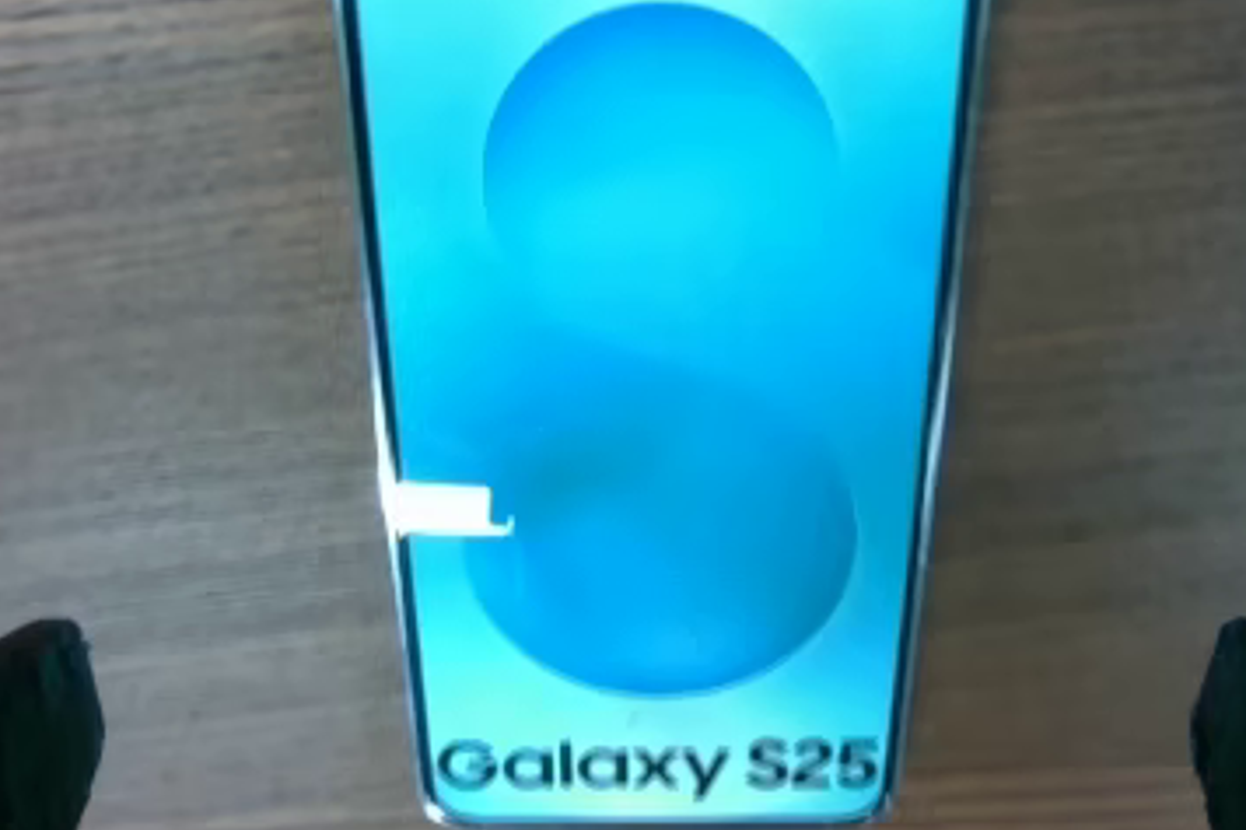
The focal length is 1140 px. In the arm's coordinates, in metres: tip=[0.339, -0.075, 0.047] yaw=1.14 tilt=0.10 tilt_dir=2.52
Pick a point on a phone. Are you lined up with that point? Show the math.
Phone: at (656, 278)
Where the gripper would land: (642, 387)
Gap right in the picture ≈ 0.002 m
Gap up in the picture ≈ 0.015 m
Picture right, in the arm's axes = (cos(yaw), sin(yaw)) = (cos(1.14), sin(1.14)) = (0.418, 0.909)
Picture up, in the arm's axes = (-sin(yaw), cos(yaw)) = (-0.909, 0.418)
Move = gap right × picture right + gap up × picture up = 0.002 × (0.418, 0.909) + 0.015 × (-0.909, 0.418) = (-0.013, 0.008) m
New position = tip + move = (0.339, -0.075) + (-0.013, 0.008) = (0.326, -0.067) m
Length of the move = √((-0.013)² + 0.008²) = 0.015 m
Lined up (within 0.02 m)? 0.015 < 0.02, so yes
